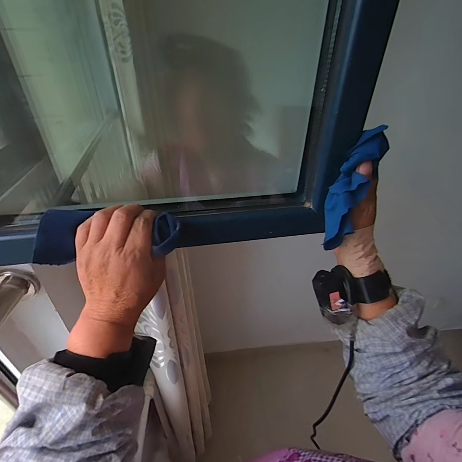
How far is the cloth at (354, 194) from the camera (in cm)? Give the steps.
Edge pixels: (381, 125), (327, 250)
True size ≈ 16.5 cm
Size in pixels = sqrt((381 - 327)^2 + (250 - 125)^2) = 136 px
Focal length ≈ 250 px
Distance = focal length * true size / size in pixels = 250 * 16.5 / 136 = 30.3 cm
